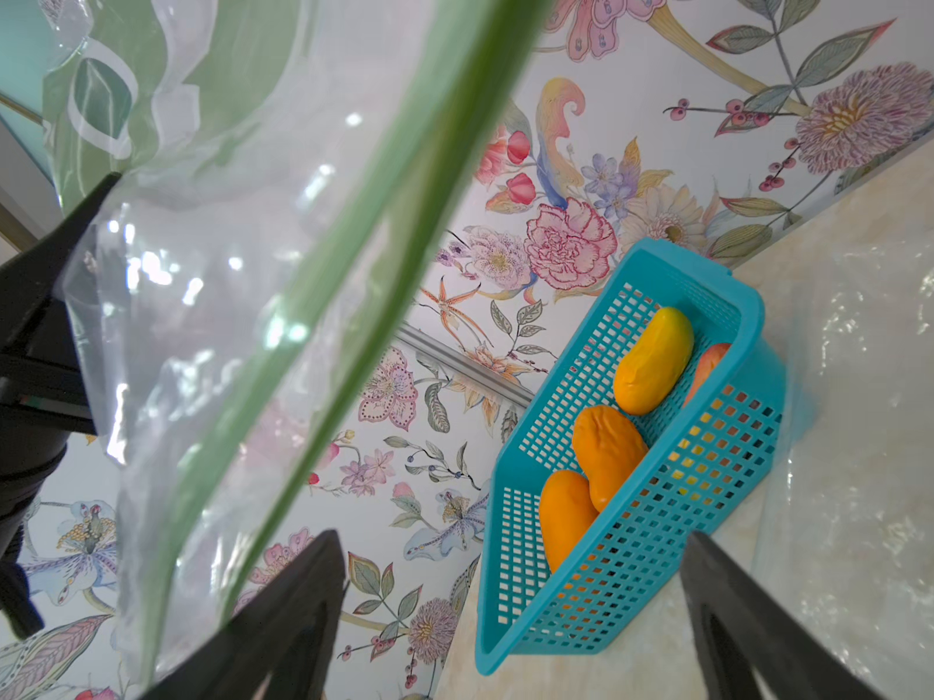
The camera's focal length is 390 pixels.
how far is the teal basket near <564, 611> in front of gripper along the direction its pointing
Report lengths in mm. 123 millimetres
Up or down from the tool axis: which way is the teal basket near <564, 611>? down
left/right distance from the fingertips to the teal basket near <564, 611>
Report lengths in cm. 3.5 centimetres to the right
